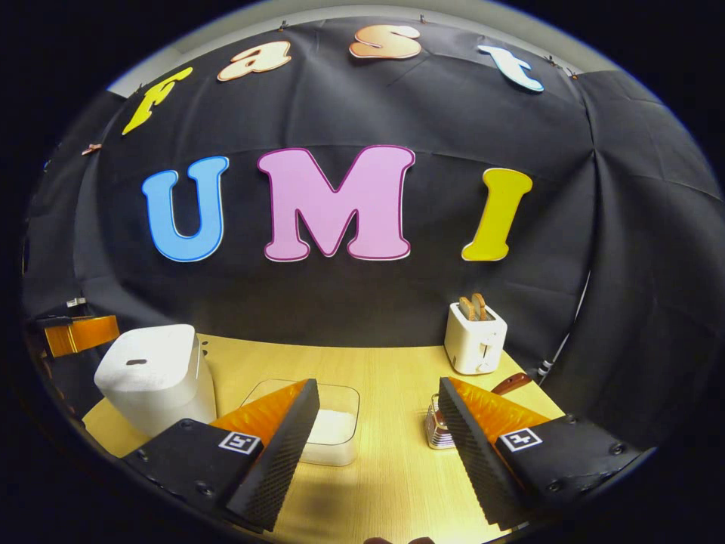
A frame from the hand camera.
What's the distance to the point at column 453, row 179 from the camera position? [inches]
18.9 in
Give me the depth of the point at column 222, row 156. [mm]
399 mm
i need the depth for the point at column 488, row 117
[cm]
42.3 cm
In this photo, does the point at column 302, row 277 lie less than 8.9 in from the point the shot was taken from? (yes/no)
No
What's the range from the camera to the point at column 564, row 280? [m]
0.539 m
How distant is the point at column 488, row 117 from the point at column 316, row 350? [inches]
31.4 in
